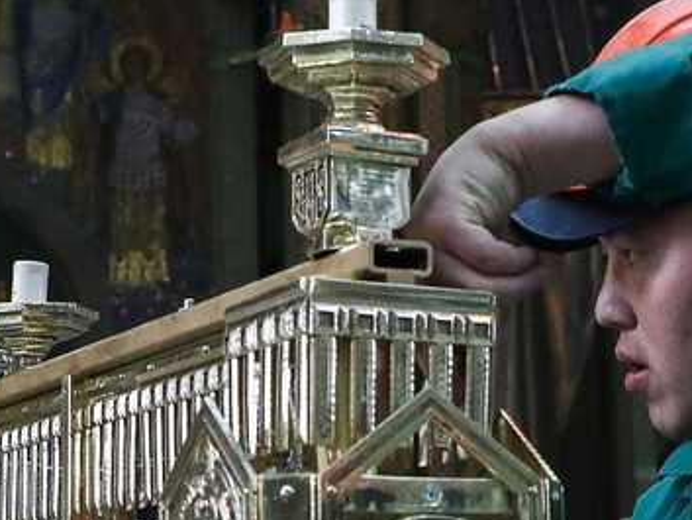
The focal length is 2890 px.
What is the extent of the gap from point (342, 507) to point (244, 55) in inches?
531

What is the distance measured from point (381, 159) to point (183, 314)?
0.42 metres

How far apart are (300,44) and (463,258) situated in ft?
1.07

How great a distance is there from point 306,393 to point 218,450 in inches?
5.2

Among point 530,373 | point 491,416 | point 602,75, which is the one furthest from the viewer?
point 530,373

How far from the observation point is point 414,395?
2496 millimetres

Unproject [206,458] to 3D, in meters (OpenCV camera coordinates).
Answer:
(-0.13, 0.18, 2.63)

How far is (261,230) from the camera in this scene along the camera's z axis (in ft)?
53.8

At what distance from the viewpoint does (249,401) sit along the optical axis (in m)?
2.62

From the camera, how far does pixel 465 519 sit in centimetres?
248

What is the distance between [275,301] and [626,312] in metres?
0.35

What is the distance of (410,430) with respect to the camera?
2.47 m

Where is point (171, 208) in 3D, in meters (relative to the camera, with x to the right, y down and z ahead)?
(-1.17, -0.34, 19.39)

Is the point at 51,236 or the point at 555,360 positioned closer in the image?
the point at 555,360

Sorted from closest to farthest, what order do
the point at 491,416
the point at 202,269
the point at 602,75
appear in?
the point at 602,75 < the point at 491,416 < the point at 202,269

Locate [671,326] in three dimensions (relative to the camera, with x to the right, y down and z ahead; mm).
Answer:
(259, 53, 2314)

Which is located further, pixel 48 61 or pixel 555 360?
pixel 48 61

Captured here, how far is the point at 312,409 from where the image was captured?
8.21ft

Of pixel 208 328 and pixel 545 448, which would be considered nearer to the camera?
pixel 208 328

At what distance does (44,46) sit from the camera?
781 inches

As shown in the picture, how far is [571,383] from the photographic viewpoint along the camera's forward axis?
16140mm

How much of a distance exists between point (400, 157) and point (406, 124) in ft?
40.7

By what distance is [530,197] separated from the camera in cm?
230
